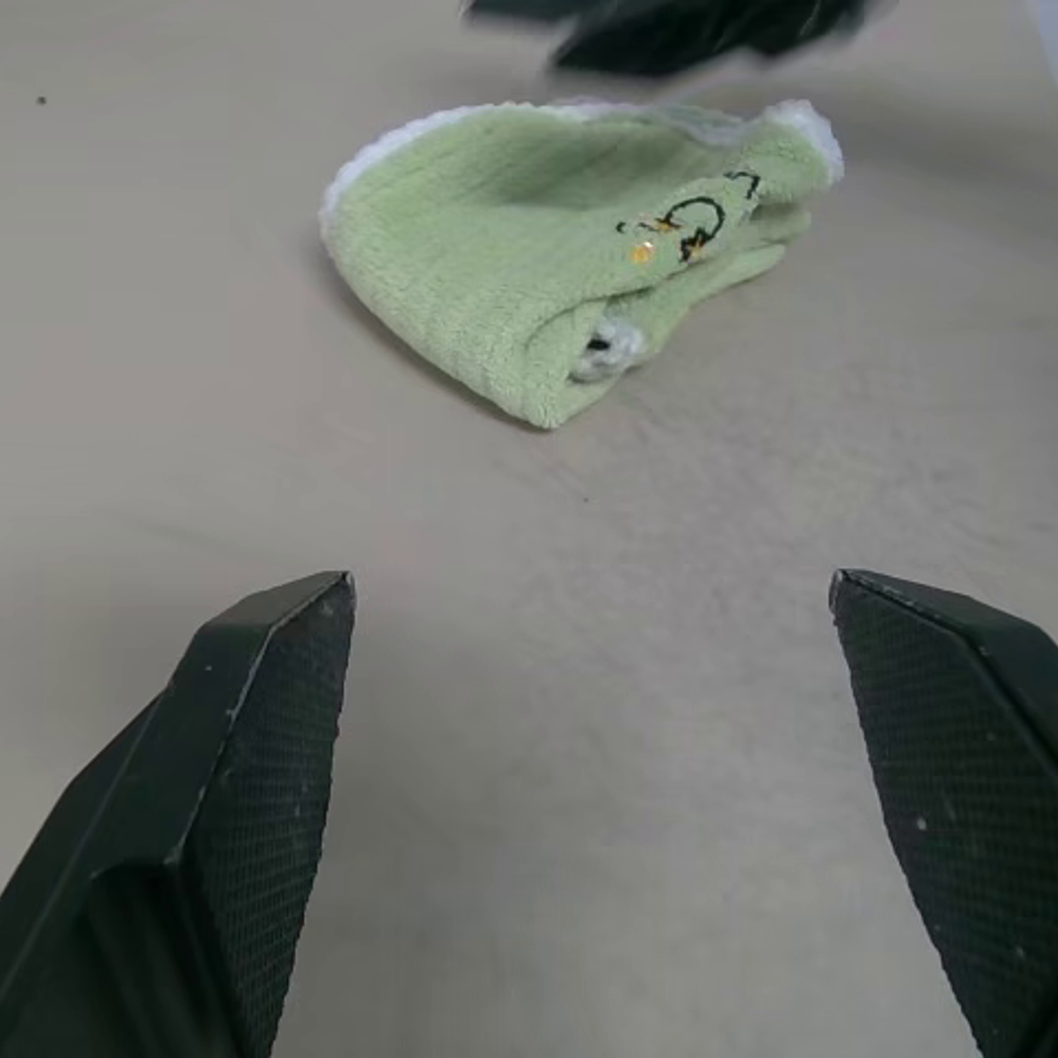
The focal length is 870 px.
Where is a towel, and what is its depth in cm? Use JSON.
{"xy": [569, 245], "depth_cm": 26.7}
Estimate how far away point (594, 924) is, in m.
0.17
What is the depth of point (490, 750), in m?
0.19
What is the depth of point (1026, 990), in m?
0.07
